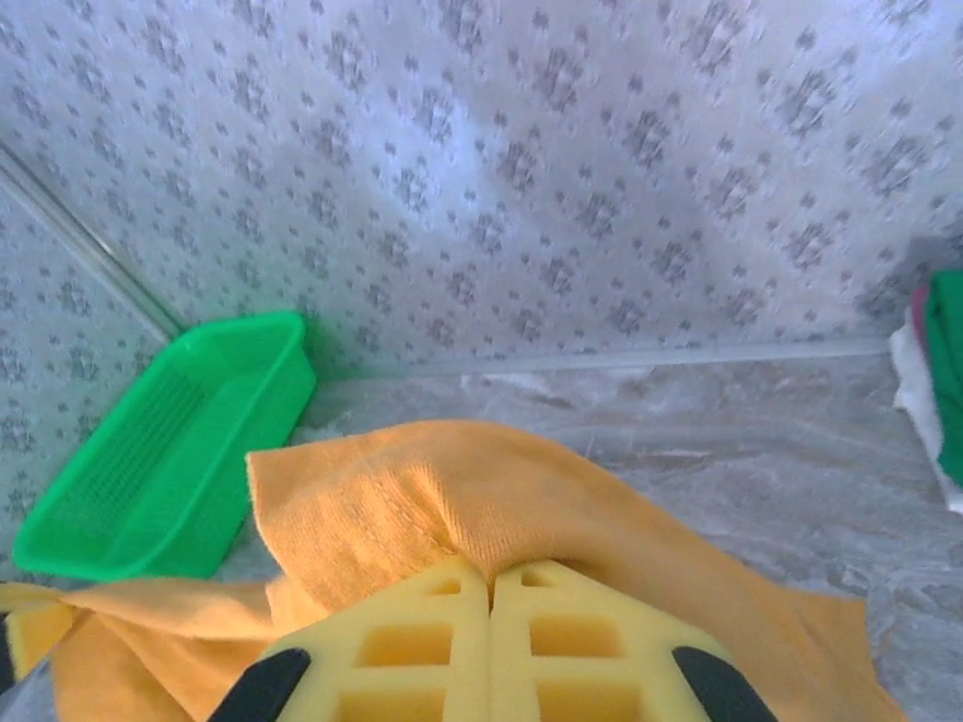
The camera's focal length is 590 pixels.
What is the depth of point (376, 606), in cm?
7.4
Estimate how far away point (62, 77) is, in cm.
60.2
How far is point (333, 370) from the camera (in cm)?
82.9
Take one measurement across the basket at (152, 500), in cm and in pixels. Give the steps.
Actual size ~ 36.2 cm
Opposite edges: (93, 579), (297, 315)
Size in the image = sqrt((297 - 93)**2 + (579 - 315)**2) = 334 px
